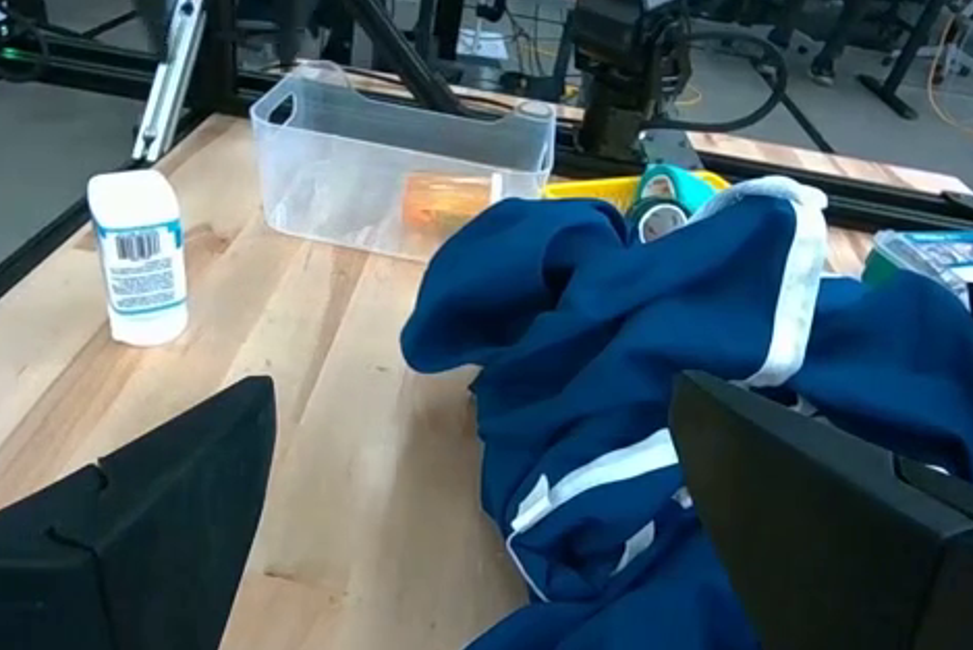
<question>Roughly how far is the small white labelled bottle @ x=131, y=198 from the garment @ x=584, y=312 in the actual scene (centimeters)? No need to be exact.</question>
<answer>About 23 cm</answer>
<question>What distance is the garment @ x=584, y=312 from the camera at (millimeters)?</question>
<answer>About 221 mm</answer>
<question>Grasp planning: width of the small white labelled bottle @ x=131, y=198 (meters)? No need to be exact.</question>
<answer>About 0.04 m</answer>
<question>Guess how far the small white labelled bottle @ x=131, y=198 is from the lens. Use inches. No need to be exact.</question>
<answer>About 13 in</answer>
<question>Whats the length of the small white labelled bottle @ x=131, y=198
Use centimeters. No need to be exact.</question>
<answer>About 9 cm</answer>
